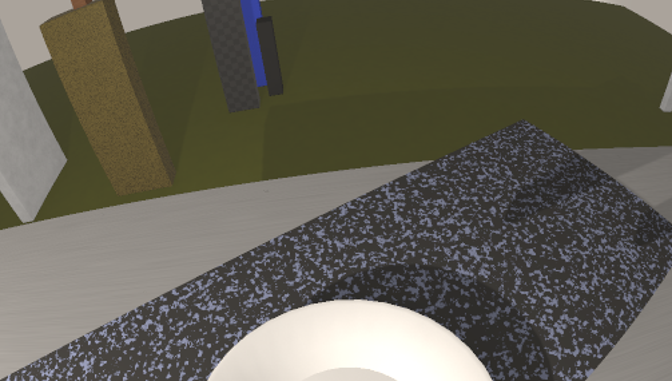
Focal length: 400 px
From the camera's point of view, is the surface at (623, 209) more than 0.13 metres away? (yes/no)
yes

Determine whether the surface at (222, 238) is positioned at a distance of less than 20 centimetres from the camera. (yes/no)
no

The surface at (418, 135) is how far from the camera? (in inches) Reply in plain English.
From the viewpoint of this photo, the surface at (418, 135) is 70.5 inches away.

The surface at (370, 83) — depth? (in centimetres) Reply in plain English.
Relative to the camera, the surface at (370, 83) sits at a depth of 222.1 centimetres.

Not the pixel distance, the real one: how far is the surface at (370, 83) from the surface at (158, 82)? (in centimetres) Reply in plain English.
Measured point to point, the surface at (370, 83) and the surface at (158, 82) are 150.4 centimetres apart.

